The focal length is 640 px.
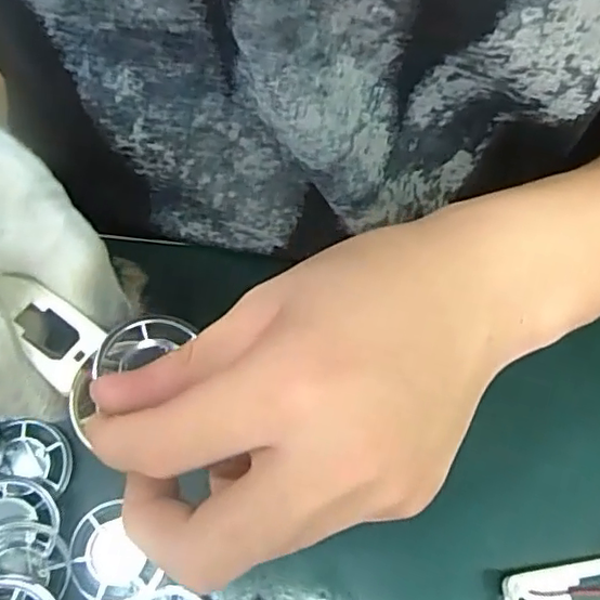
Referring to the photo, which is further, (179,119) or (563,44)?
(179,119)

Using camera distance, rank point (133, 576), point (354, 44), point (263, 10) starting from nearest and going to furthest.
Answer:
point (263, 10) < point (354, 44) < point (133, 576)

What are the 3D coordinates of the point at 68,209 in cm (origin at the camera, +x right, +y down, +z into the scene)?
(-7.6, -3.0, 20.9)

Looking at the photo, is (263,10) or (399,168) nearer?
(263,10)

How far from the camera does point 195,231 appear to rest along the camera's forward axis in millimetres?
305

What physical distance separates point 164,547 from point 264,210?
158 millimetres

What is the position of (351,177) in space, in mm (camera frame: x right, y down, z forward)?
(19, -47, 247)

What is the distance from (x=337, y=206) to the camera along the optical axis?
0.261m

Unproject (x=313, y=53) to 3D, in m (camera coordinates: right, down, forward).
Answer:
(0.004, -0.081, 0.210)

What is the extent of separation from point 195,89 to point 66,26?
0.051 meters

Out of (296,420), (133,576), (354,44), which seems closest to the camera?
(296,420)

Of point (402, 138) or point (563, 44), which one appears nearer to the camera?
point (563, 44)

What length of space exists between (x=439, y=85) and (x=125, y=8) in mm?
116

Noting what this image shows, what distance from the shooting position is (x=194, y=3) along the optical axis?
0.672 ft

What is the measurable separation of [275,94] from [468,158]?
0.354 ft

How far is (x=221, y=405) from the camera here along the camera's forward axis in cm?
16.2

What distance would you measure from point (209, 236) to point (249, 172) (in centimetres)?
4.5

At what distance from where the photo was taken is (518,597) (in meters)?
0.251

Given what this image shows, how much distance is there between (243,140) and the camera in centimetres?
26.5

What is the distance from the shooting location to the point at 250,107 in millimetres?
251

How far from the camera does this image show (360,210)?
10.29 inches

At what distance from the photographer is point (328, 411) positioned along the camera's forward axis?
0.159 metres
